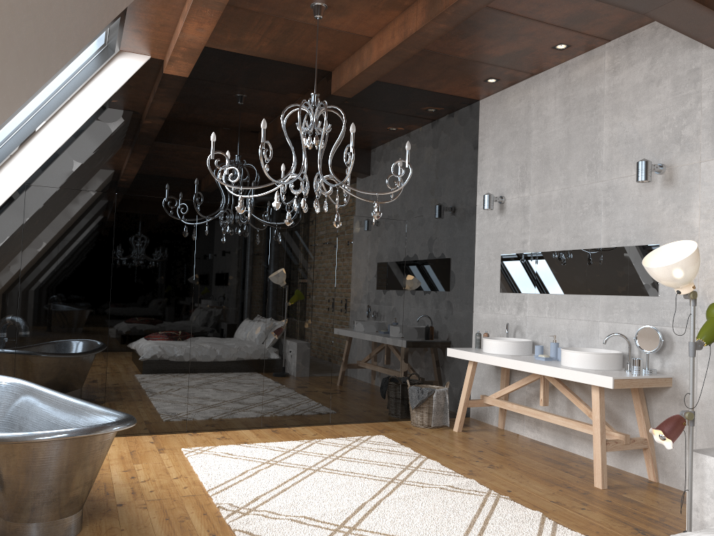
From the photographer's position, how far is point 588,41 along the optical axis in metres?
5.01

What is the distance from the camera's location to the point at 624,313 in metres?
4.73

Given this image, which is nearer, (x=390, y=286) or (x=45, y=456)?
(x=45, y=456)

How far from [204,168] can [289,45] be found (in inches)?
50.8

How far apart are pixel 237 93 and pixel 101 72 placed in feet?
3.70

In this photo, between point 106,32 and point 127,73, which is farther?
point 127,73

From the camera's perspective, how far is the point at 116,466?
4256 millimetres

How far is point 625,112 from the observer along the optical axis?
190 inches

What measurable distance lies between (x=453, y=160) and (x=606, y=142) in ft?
5.90

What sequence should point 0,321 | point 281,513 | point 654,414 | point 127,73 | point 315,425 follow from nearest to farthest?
point 281,513 → point 654,414 → point 0,321 → point 127,73 → point 315,425

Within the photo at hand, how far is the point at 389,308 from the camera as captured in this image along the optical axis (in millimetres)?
6123

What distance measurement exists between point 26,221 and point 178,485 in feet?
8.03

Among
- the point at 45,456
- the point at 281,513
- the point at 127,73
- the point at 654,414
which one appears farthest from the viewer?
the point at 127,73

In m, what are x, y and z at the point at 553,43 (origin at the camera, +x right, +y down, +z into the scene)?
(1.62, -1.84, 5.08)

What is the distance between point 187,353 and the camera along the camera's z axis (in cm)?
532

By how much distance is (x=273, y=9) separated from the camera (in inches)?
183

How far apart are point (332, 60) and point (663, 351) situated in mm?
3666

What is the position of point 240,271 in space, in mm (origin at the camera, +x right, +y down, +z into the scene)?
(-1042, 34, 5515)

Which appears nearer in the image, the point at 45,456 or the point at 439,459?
the point at 45,456

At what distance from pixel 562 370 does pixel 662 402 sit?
71cm

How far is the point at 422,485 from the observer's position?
4063 millimetres

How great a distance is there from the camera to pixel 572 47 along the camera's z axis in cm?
513

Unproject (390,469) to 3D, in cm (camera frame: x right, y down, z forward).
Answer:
(24, 143, 441)
